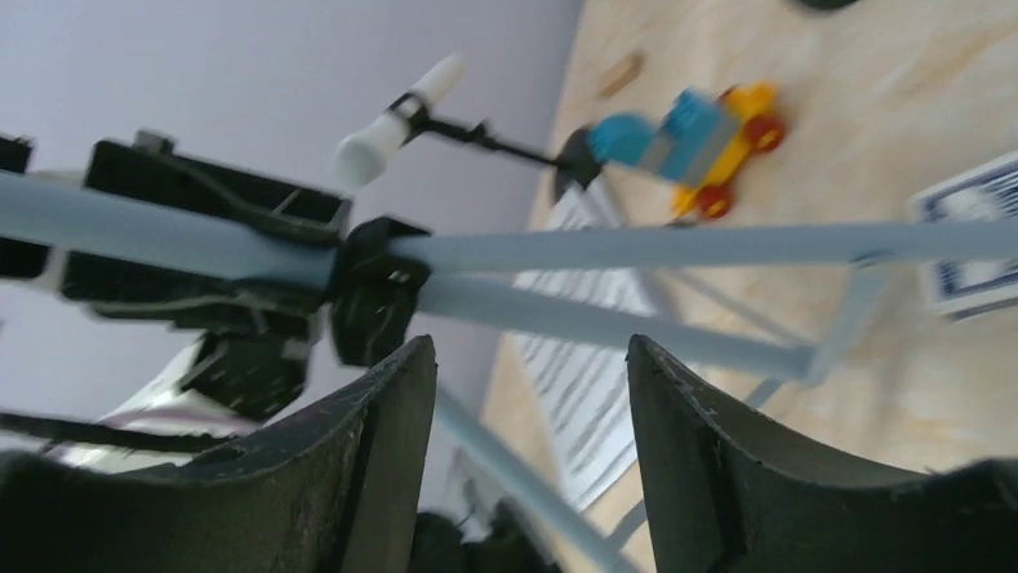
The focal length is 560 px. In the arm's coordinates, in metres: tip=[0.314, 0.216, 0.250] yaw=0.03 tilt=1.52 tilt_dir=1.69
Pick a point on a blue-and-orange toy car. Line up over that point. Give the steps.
Blue-and-orange toy car: pixel (684, 142)
Where the gripper would land: (1008, 457)
Offset right in the image: about -0.082 m
Offset up in the image: about 0.238 m
Image right, in the arm's axes = (cos(yaw), sin(yaw)) = (cos(0.03), sin(0.03)) = (1.000, 0.030)
Image up, in the arm's axes = (-sin(yaw), cos(yaw)) = (-0.030, 1.000)
Move = offset right * image right + offset up * image up = -0.082 * (1.000, 0.030) + 0.238 * (-0.030, 1.000) = (-0.089, 0.236) m
Goal = tip + move = (0.314, 0.216) + (-0.089, 0.236) = (0.225, 0.452) m
Length of the move = sqrt((-0.089)^2 + 0.236^2) = 0.252 m
Lined up before the move (within 0.02 m)? 0.252 >= 0.02, so no
